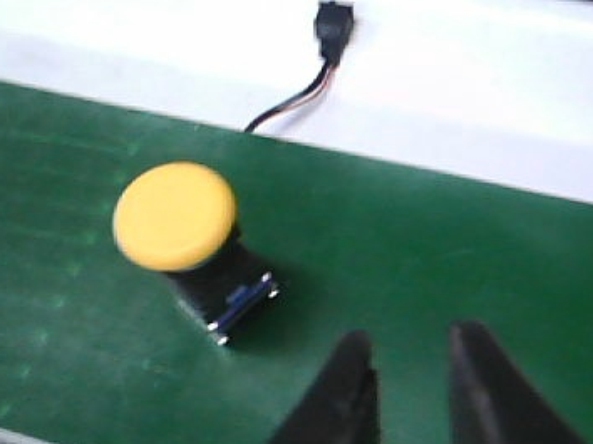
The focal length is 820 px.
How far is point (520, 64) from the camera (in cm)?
46.2
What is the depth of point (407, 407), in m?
0.30
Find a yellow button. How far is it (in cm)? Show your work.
Pixel: (176, 215)
Endpoints: (132, 258), (217, 173)
Size in pixels = √((217 - 132)² + (258 - 173)²) = 120 px
Physical size ≈ 3.8 cm
Distance = focal length · physical size / size in pixels = 820 · 3.8 / 120 = 26.0 cm
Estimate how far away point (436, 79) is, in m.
0.46
